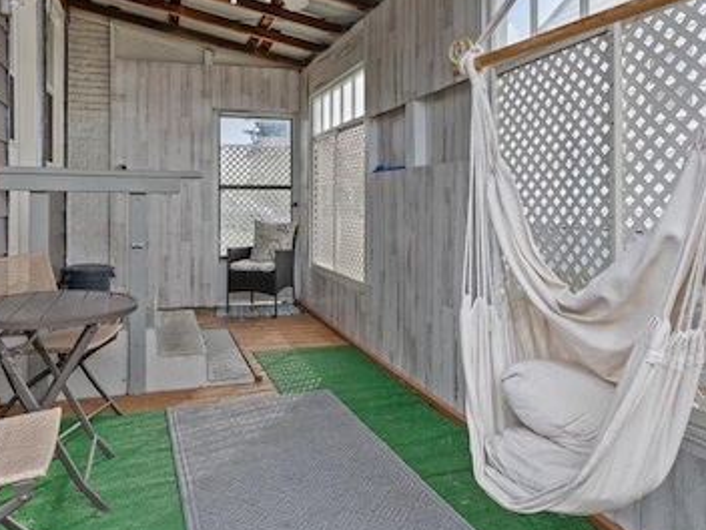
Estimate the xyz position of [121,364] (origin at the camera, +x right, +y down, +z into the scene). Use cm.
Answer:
(-140, 58, 331)

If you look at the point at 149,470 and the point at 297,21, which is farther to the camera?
the point at 297,21

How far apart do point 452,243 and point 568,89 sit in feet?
3.66

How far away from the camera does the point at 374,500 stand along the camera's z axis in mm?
2300

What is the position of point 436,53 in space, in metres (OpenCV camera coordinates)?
(0.48, -1.25, 3.15)

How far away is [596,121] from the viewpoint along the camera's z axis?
2.07 metres

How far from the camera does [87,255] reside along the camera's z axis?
18.6ft

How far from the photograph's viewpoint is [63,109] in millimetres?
5218

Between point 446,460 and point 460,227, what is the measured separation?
3.80 feet

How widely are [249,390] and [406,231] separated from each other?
142 centimetres

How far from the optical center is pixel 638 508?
6.68 feet

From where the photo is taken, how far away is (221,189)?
617cm

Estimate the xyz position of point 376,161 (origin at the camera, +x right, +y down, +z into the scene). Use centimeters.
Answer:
(17, -81, 419)

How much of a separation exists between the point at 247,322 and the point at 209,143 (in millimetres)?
2092

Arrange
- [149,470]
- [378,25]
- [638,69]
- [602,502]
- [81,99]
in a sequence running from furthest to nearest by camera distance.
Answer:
1. [81,99]
2. [378,25]
3. [149,470]
4. [638,69]
5. [602,502]

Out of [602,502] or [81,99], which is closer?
[602,502]

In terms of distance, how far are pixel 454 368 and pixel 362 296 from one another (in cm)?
143

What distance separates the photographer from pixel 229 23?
17.0 ft

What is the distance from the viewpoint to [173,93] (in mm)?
5818

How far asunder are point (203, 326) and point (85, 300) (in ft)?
9.39

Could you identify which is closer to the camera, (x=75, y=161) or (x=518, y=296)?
(x=518, y=296)

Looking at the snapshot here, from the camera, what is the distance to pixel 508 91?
2537mm

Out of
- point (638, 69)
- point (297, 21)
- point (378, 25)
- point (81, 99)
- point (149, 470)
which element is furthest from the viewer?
point (81, 99)
